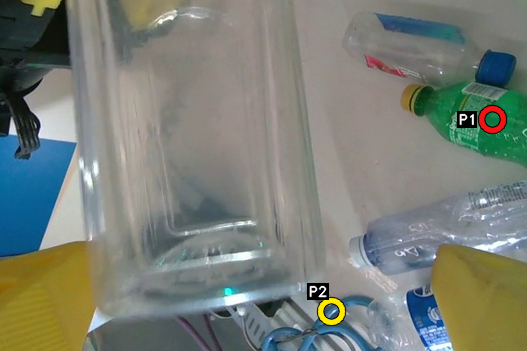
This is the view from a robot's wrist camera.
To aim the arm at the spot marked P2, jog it seventy-four millimetres right and two hundred eighty-seven millimetres down.
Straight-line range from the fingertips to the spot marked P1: two hundred seventy-one millimetres.
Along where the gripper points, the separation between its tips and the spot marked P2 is one hundred ninety-eight millimetres.
